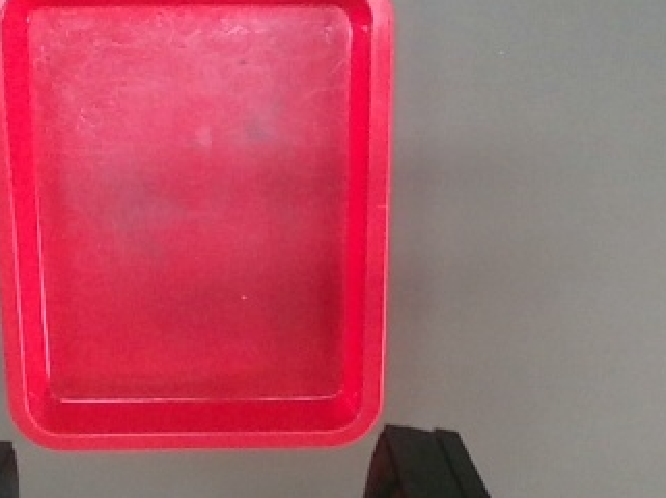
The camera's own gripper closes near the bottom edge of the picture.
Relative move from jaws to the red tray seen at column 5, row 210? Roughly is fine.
6 in left, 0 in up and 15 in forward, gripper frame.

